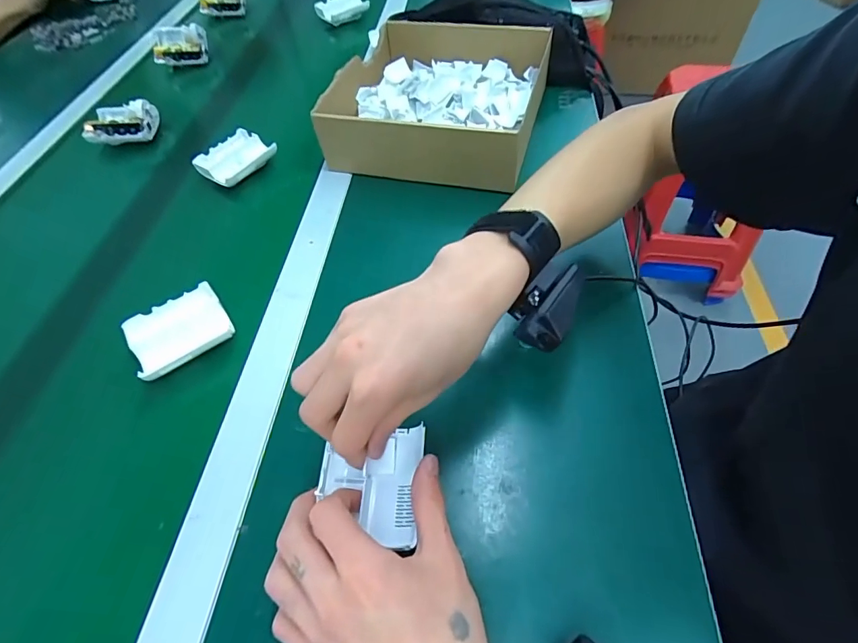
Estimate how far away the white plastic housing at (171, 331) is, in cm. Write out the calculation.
Edge pixels: (132, 354), (224, 308)
Actual span ≈ 8.9 cm
Span in the image = sqrt((224 - 132)^2 + (354 - 308)^2) = 103 px
Focal length ≈ 450 px
Distance from the camera = focal length * actual span / span in the image = 450 * 8.9 / 103 = 38.9 cm
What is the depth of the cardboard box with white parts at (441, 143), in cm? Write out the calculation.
Edge pixels: (312, 108), (539, 108)
Actual span ≈ 28.1 cm
Span in the image = 539 - 312 = 227 px
Distance from the camera = focal length * actual span / span in the image = 450 * 28.1 / 227 = 55.7 cm
